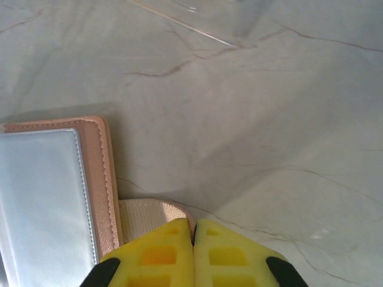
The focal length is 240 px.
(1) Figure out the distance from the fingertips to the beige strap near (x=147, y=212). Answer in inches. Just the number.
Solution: 1.1
